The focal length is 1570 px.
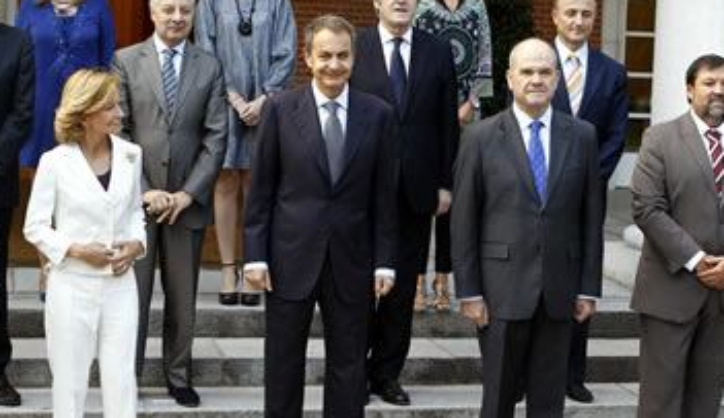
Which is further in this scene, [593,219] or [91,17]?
[91,17]

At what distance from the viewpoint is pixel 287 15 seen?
7.82 m

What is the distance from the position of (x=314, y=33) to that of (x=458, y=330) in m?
2.67

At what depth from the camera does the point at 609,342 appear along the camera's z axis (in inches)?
332

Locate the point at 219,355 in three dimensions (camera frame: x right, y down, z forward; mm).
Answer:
(-687, 707, 7573)

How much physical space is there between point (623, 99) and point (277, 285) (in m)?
2.25

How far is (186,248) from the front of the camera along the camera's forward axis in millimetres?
6935

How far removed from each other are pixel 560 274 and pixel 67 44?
9.18ft

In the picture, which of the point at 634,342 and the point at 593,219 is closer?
the point at 593,219

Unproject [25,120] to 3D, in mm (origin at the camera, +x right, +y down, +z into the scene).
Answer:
(-1479, -390, 6892)

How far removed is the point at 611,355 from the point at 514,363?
1.91 meters

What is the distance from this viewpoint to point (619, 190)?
599 inches

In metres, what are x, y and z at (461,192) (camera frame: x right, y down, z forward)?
(0.39, -0.07, 6.25)

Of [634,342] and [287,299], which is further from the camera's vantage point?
[634,342]

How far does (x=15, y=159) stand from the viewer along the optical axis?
22.6ft

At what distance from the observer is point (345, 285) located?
6.13 metres

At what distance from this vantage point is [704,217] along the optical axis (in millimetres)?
6401

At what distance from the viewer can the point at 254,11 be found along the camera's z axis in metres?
7.75

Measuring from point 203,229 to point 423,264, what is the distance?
1.09m

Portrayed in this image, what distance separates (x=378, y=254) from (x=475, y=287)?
15.9 inches

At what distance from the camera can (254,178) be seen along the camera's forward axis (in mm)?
6156
